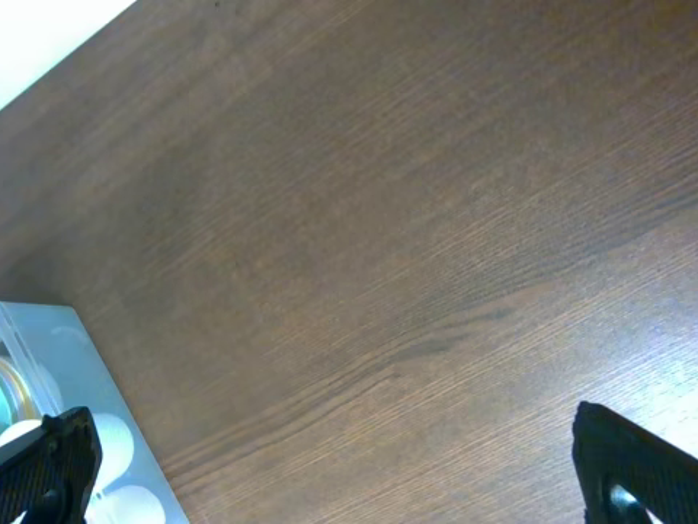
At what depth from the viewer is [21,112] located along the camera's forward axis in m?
0.453

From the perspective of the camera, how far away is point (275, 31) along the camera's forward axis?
1.346 ft

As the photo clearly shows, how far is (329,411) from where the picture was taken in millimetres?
380

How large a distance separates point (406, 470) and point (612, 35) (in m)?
0.365

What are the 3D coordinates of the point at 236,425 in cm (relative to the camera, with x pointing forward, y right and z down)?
(39.3, -9.5, 13.8)

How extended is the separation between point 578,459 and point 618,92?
346 mm

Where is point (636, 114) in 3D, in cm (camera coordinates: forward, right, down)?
(35.5, 21.0, -10.9)

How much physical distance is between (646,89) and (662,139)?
0.127 ft

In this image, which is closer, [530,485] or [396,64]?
[530,485]

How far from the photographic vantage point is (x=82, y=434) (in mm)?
87

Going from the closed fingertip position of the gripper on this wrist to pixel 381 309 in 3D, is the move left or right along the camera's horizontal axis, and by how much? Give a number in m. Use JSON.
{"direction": "right", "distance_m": 0.031}

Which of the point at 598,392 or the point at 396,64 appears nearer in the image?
the point at 598,392

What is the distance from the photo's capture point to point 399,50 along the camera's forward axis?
0.389 meters

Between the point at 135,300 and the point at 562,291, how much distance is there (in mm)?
355

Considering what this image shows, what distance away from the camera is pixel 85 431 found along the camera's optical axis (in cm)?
8.9

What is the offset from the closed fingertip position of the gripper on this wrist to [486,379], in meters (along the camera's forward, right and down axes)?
(0.266, 0.108, 0.054)

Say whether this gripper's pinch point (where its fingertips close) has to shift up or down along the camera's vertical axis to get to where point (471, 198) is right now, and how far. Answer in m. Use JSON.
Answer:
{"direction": "up", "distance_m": 0.084}

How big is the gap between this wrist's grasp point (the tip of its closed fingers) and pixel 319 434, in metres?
0.305

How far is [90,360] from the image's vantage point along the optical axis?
0.400 m

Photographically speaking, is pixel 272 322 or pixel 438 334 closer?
pixel 438 334

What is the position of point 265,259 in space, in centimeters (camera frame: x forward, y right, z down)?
(39.8, -7.1, -0.2)

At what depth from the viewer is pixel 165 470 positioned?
0.401 m

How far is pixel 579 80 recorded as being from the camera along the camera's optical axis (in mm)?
363

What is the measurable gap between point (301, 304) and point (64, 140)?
0.287 m
